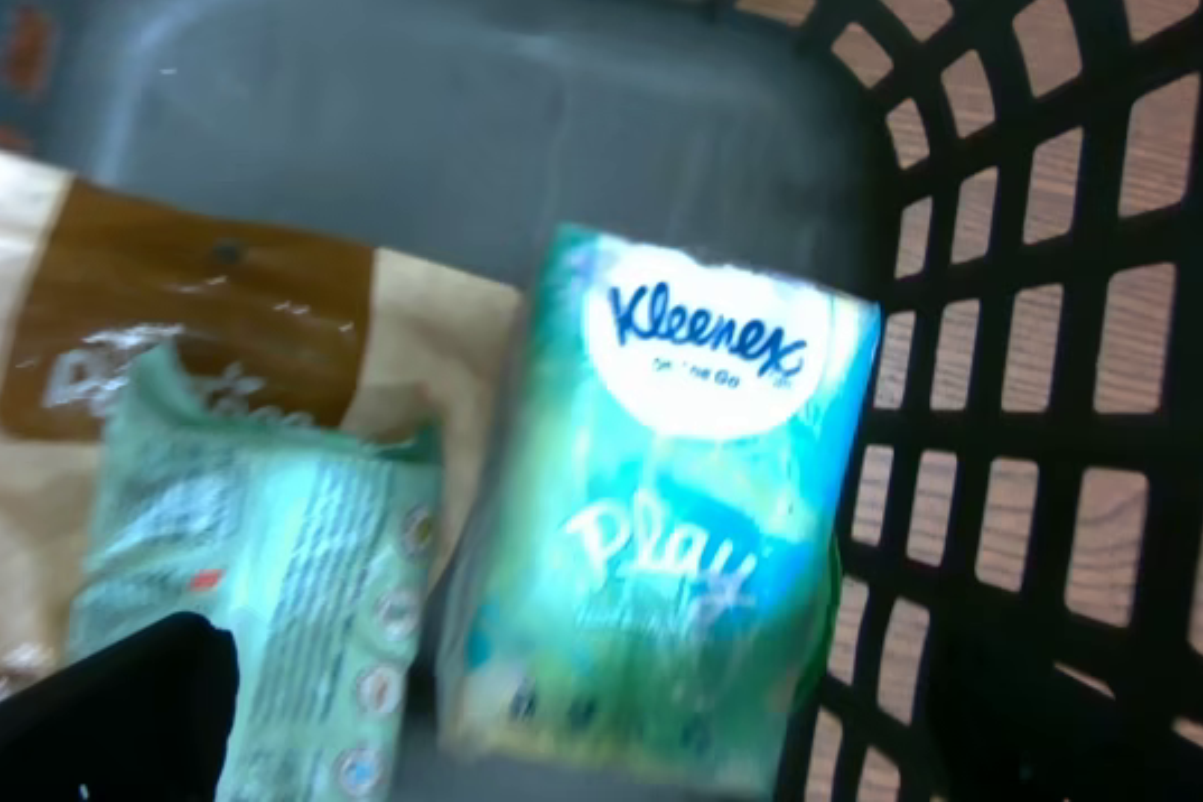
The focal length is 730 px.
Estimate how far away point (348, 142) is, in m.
0.210
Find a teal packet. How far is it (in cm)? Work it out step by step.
Location: (260, 532)
Edges: (87, 552), (420, 614)
Apparent span = sqrt((420 - 87)**2 + (614 - 552)**2) = 339 px
True span ~ 7.0 cm
Depth = focal length * true span / apparent span = 730 * 7.0 / 339 = 15.1 cm
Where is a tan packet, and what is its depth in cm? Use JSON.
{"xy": [30, 274], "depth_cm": 14.8}
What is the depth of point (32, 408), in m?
0.146
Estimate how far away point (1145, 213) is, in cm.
12.7
